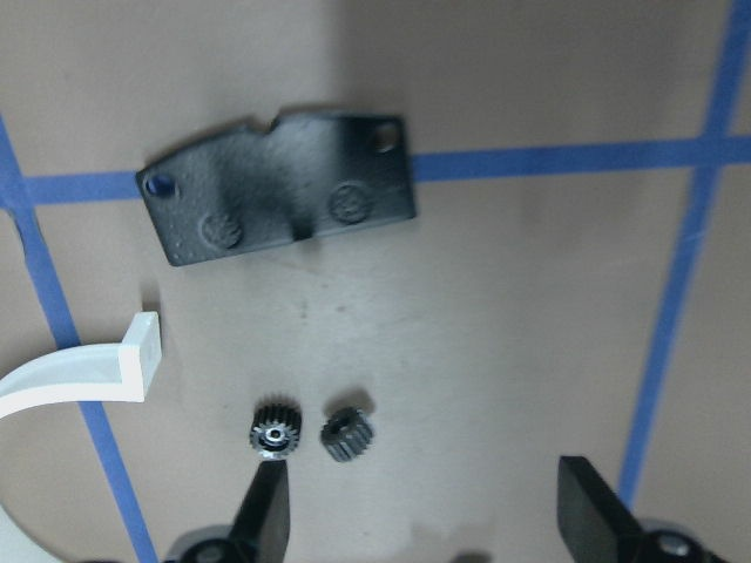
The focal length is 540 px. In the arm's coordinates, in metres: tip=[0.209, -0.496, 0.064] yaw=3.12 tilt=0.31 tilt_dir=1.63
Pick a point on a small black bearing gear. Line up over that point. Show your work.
Small black bearing gear: pixel (347, 431)
Going straight down, the gripper lands at: (404, 352)
Offset right in the image ≈ -0.024 m
Offset up in the image ≈ -0.031 m
Image right, in the arm's axes = (cos(yaw), sin(yaw)) = (cos(3.12), sin(3.12)) = (-1.000, 0.022)
Image up, in the arm's axes = (-sin(yaw), cos(yaw)) = (-0.022, -1.000)
Move = offset right × image right + offset up × image up = -0.024 × (-1.000, 0.022) + (-0.031) × (-0.022, -1.000) = (0.025, 0.030) m
Goal = tip + move = (0.209, -0.496) + (0.025, 0.030) = (0.234, -0.466) m
Distance to move = √(0.025² + 0.030²) = 0.039 m
Lined up before the move (within 0.02 m)? 0.039 ≥ 0.02, so no
